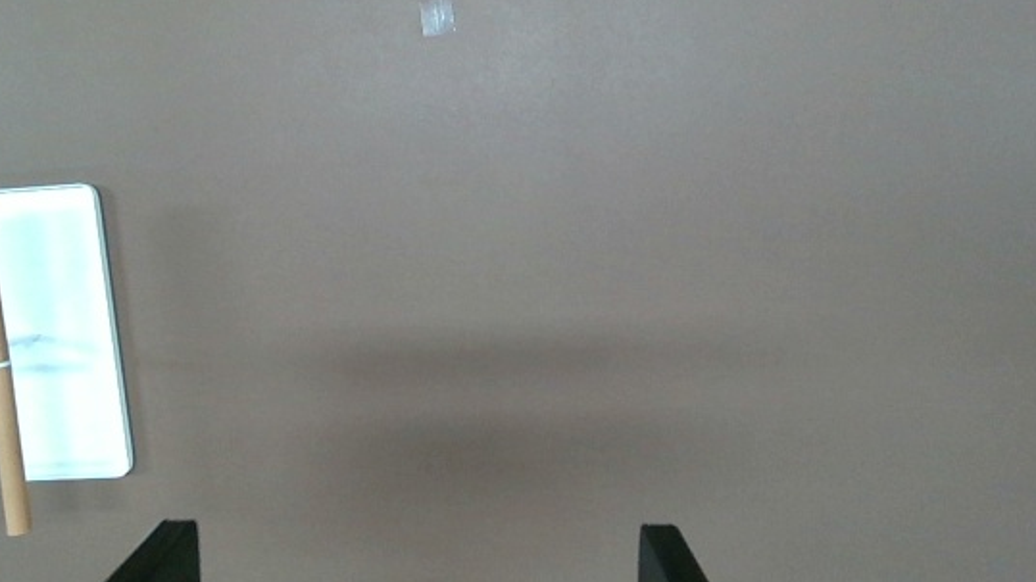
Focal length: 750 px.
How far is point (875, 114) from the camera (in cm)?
54.6
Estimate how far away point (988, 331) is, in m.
0.56
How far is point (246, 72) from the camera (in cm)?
57.2
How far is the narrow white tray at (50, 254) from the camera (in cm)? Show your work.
True span ~ 24.4 cm
Edge pixels: (41, 187), (83, 480)
Span in pixels = sqrt((83 - 41)**2 + (480 - 187)**2) = 296 px
Depth = focal length * true span / span in pixels = 750 * 24.4 / 296 = 61.8 cm
